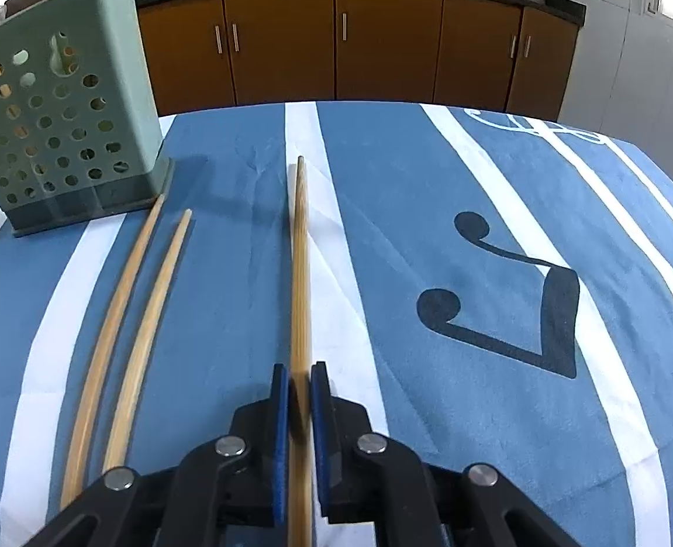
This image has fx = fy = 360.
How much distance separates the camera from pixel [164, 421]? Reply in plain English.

Looking through the camera, pixel [164, 421] is about 114mm away.

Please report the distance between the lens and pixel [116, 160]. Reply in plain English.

The distance between the camera and pixel [116, 160] comes out to 173mm.

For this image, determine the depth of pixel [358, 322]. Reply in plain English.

Pixel [358, 322] lies at roughly 150mm from the camera.

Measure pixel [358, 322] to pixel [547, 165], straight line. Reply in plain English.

Going straight from pixel [358, 322] to pixel [547, 165] covers 243mm.

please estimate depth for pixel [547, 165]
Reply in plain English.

Measured from the camera, pixel [547, 165] is 268mm away.

